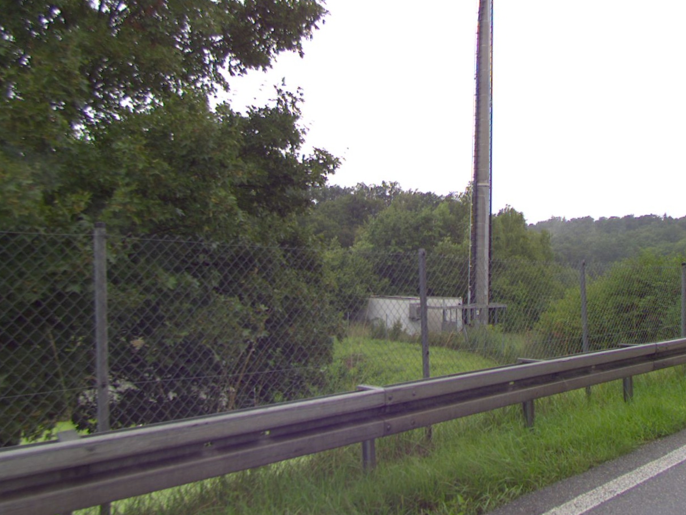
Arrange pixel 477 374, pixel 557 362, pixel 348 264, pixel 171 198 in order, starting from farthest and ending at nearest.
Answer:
1. pixel 348 264
2. pixel 477 374
3. pixel 557 362
4. pixel 171 198

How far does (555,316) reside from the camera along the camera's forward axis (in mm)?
22206

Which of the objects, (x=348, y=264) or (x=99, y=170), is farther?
(x=348, y=264)

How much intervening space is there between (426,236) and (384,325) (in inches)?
628

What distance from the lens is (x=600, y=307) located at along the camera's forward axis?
18.9 m

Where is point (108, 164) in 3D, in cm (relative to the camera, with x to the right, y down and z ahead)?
(-178, -68, 437)

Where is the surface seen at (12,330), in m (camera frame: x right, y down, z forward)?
(-2.66, 0.57, 4.63)

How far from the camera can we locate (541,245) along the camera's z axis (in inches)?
2804

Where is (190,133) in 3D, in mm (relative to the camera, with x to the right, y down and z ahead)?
(-1165, -911, 4371)

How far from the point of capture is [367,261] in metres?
49.3

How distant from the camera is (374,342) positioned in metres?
34.6

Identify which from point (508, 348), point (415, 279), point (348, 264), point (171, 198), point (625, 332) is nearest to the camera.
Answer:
point (171, 198)

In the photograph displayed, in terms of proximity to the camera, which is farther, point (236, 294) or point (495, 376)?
point (495, 376)

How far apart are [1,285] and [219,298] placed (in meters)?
1.67

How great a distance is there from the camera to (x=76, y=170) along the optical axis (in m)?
4.23

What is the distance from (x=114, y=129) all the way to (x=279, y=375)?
29.1 m

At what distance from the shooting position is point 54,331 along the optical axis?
420 centimetres

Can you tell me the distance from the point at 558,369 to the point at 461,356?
29.4ft

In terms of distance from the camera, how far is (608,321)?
18676mm

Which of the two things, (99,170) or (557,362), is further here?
(557,362)

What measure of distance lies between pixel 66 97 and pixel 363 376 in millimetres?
26229

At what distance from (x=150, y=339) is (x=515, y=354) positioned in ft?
85.2

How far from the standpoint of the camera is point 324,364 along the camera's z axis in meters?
32.0
